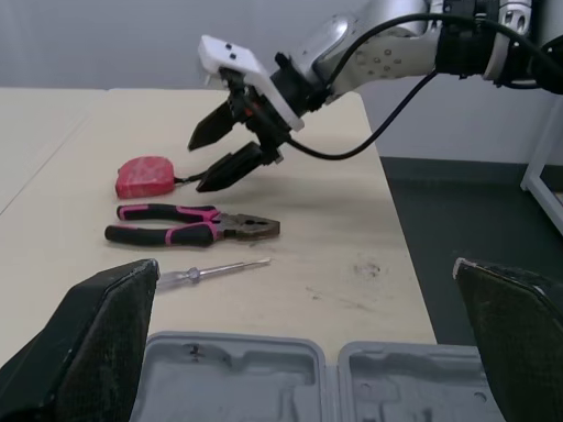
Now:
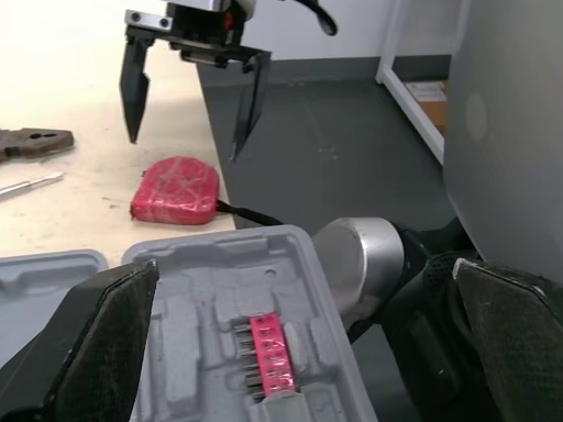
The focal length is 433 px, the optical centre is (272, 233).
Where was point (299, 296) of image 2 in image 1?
out of view
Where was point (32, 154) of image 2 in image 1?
[244, 238]
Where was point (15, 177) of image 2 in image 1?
[231, 257]
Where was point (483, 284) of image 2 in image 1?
on the gripper
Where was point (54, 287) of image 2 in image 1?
[269, 368]
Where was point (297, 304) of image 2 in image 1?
out of view
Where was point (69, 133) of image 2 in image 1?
[278, 223]
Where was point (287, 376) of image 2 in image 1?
out of view
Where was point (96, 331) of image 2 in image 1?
on the gripper
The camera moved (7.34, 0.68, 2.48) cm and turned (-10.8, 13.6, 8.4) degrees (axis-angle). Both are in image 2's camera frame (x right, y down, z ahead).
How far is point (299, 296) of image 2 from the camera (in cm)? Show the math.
Match in image 1: out of view, so can't triangulate
Estimated depth ≈ 26.4 cm
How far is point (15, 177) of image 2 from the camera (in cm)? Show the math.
Match in image 1: (231, 257)
Lens distortion: small
Corrected for the turn = (231, 257) rotated by (10.8, -13.6, -8.4) degrees = (120, 188)
Parallax in x = 120 - 15 = 105 px
Pixels from centre = 120 - 272 = -152 px
Depth = (focal length × move right - pixels from centre × move ahead) / parallax = (433 × 7.34 - (-152) × 2.48) / 105 = (3178.22 - (-376.96)) / 105 = 3555.18 / 105 = 33.9 cm
